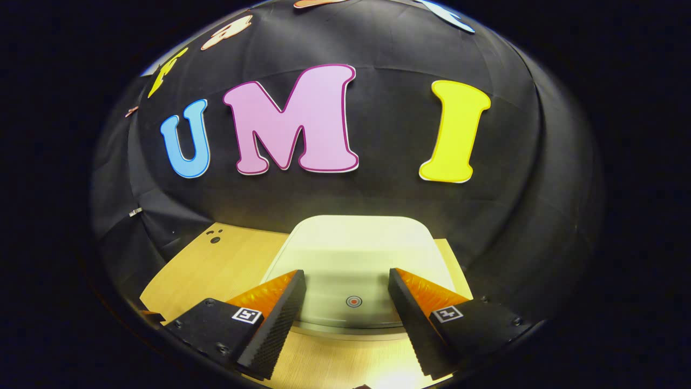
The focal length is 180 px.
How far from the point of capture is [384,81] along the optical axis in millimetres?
273

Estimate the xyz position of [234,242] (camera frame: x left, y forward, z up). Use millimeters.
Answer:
(488, 624, -210)

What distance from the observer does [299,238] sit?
0.234 m

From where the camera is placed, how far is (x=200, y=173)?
45.1cm

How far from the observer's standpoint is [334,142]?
0.374 meters

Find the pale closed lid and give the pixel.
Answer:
(357,254)

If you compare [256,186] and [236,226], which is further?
[236,226]

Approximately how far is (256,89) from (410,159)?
0.426 meters

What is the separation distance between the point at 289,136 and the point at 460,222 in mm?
582

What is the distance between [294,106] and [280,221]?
0.452 m

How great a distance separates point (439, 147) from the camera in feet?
1.128

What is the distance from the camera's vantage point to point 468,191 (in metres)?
0.401

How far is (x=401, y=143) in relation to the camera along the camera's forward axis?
0.358m

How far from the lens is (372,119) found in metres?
0.332

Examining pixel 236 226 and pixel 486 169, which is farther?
pixel 236 226

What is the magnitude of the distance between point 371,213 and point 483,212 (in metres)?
0.381

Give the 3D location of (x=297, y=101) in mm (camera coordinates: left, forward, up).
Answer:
(109, 317, 249)

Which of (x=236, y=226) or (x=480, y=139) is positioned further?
(x=236, y=226)
